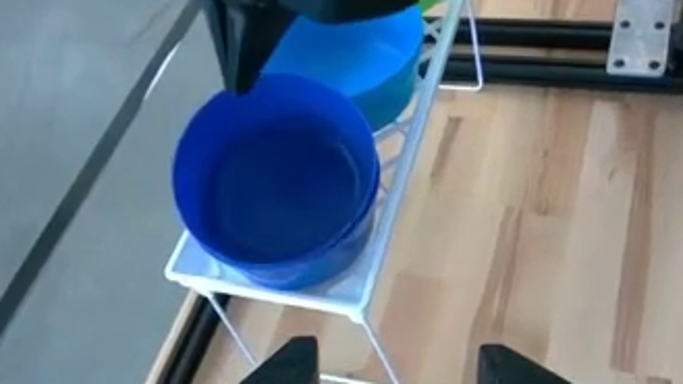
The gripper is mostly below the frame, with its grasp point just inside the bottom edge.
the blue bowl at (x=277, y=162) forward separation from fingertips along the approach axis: 33.8cm.
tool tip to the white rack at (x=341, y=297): 28.1cm.
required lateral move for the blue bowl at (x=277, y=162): Left.
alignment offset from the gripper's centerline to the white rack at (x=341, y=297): Left 1.3cm, down 10.2cm.
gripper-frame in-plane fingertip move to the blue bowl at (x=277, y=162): Left 5.5cm, down 4.0cm.
